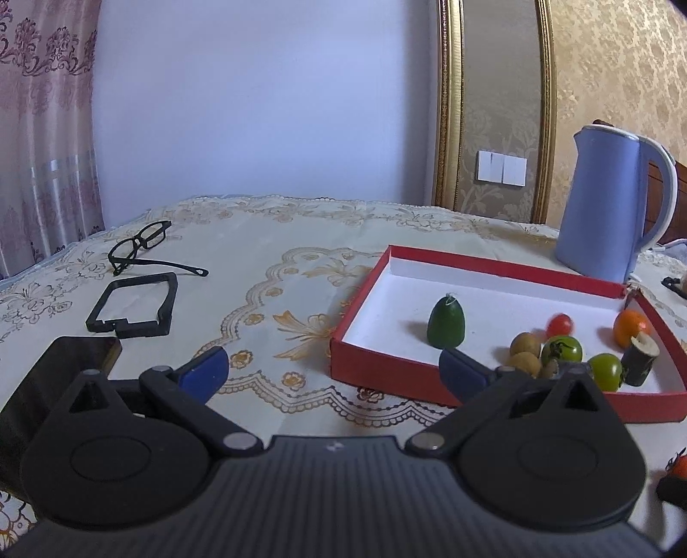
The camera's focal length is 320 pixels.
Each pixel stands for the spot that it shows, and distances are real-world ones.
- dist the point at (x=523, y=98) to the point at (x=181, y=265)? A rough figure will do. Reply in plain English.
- Going straight from the point at (x=523, y=98) to the point at (x=181, y=265) covers 39 in.
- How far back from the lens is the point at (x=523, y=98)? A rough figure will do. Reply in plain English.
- The distance between the camera and the point at (x=523, y=98) comes out to 29 in.
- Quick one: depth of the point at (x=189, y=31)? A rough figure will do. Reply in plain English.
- The distance between the camera and the point at (x=189, y=31) comes out to 30 in.
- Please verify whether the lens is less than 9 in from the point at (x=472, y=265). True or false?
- False
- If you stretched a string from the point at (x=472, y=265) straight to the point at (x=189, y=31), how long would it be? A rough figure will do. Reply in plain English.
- Going straight from the point at (x=472, y=265) to the point at (x=189, y=31) covers 43 in.
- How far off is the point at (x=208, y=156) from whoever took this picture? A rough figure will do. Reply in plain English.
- The depth of the point at (x=208, y=156) is 37 in.
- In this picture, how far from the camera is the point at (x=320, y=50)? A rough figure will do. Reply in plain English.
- The point at (x=320, y=50) appears at a camera distance of 31 in.
